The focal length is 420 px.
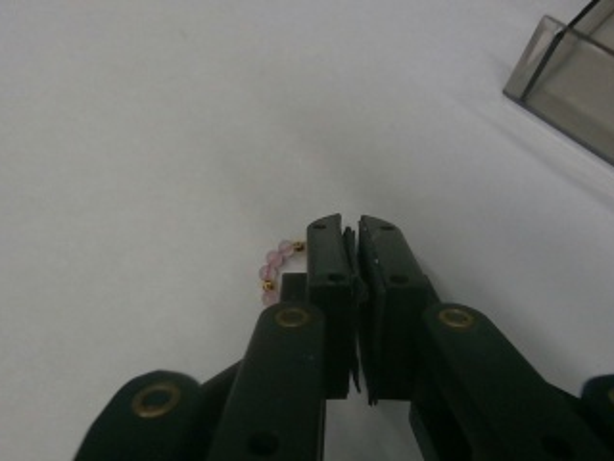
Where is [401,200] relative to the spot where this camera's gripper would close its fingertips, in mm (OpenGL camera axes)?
(19, 15, -12)

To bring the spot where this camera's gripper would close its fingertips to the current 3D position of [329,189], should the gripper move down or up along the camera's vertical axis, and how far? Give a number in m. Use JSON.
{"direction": "up", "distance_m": 0.019}

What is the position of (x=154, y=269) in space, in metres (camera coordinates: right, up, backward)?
(-0.043, -0.011, -0.118)

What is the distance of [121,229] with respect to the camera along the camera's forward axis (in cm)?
12.4

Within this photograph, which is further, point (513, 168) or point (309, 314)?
point (513, 168)

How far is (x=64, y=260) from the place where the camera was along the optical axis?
121 mm

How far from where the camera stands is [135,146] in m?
0.136

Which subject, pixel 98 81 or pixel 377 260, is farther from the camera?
pixel 98 81

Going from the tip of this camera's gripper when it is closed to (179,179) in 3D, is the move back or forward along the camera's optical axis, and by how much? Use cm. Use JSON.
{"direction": "forward", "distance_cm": 1.8}

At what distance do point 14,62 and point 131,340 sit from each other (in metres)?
0.119

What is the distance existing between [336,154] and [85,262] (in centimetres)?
8.1

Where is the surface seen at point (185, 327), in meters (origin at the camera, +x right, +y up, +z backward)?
(-0.033, -0.026, -0.112)

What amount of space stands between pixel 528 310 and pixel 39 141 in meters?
0.159

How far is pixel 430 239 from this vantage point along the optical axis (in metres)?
0.118

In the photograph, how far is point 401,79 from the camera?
142 mm

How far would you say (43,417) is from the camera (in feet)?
0.341

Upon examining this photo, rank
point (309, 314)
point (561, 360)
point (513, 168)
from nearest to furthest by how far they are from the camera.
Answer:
point (309, 314), point (561, 360), point (513, 168)

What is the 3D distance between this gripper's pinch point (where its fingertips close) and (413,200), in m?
0.029

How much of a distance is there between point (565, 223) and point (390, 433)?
0.076m

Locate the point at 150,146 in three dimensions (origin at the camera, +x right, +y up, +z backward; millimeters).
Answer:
(-51, 27, -135)

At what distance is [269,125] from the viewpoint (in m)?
0.137

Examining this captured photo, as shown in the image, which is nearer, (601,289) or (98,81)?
(601,289)

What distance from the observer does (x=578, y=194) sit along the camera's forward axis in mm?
122

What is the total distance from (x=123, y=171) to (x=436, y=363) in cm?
11.2

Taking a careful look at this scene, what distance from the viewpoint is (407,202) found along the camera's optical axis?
0.123m

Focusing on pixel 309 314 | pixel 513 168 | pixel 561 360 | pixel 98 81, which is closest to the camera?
pixel 309 314
